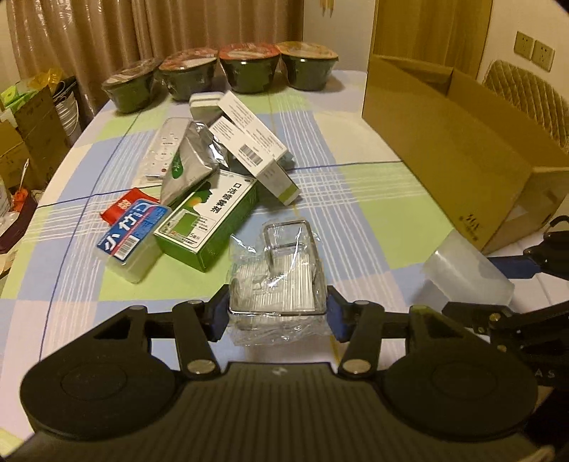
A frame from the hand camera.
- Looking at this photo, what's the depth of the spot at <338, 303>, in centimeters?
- Around 11.8 cm.
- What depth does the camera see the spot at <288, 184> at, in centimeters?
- Around 27.7 cm.
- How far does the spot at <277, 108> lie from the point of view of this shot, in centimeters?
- Around 47.1 cm.
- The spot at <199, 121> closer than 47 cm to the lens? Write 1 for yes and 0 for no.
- 1
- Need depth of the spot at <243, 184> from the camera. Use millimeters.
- Around 280 mm.
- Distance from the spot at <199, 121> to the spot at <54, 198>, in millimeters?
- Around 273 mm.
